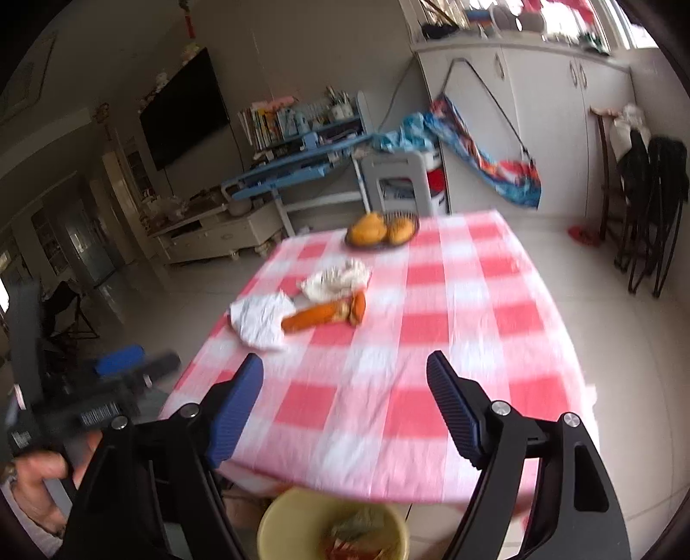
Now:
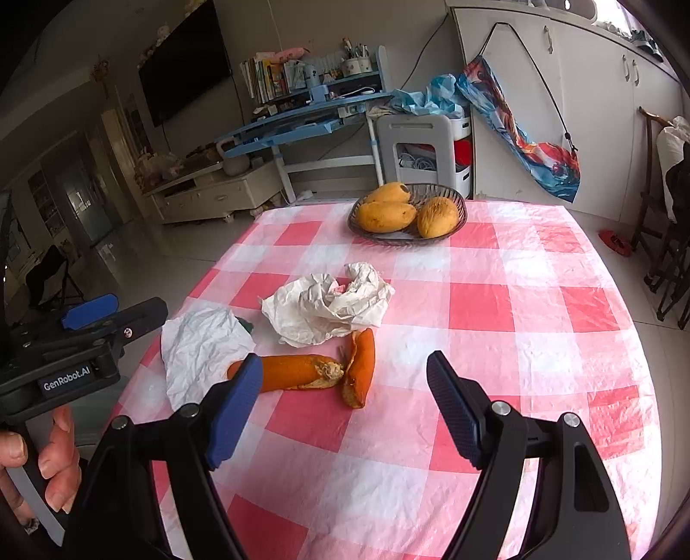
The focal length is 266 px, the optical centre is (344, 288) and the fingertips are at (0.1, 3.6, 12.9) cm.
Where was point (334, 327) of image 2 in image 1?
[342, 291]
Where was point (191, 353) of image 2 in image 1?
[258, 313]
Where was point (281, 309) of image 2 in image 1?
[310, 288]
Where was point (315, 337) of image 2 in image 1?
[332, 297]
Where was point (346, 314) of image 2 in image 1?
[347, 284]
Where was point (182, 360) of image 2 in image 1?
[252, 318]
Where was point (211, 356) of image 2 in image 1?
[272, 313]
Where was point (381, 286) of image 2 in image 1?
[366, 268]
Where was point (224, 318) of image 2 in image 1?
[277, 294]
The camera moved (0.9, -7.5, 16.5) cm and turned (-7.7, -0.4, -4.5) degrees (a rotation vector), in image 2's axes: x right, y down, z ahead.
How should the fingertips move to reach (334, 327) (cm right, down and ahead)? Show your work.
In image 1: (342, 291)
Lens distortion: small
With the camera's turn undone = (342, 291) rotated by (7.7, 0.4, 4.5) degrees = (345, 255)
Shift in y = 255 − 327 = -72 px
Pixels from centre = 255 − 288 = -33 px
Depth = (focal length × move down − pixels from centre × move ahead) / shift = (266 × (-7.5) − (-33) × 16.5) / (-72) = (-1995 − (-544.5)) / (-72) = -1450.5 / (-72) = 20.1 cm
Right of the camera = (x − centre x) × depth / focal length = (334 − 344) × 20.1 / 266 = -0.8 cm
Down from the camera = (y − centre y) × depth / focal length = (327 − 288) × 20.1 / 266 = 2.9 cm
From the fingertips = (right, down, depth) − fingertips = (-0.8, 2.9, 20.1) − (0.1, 3.6, 12.9) = (-0.9, -0.7, 7.2) cm
Would the fingertips close on that exact spot? no
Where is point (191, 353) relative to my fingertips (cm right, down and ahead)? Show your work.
In image 1: (258, 313)
Lens distortion: too large to triangulate
Estimated depth ≈ 18.9 cm
Right of the camera ≈ -12.7 cm
Down from the camera ≈ 5.3 cm
From the fingertips = (right, down, depth) − fingertips = (-12.7, 5.3, 18.9) − (0.1, 3.6, 12.9) = (-12.8, 1.7, 6.0) cm
Would the fingertips close on that exact spot? no
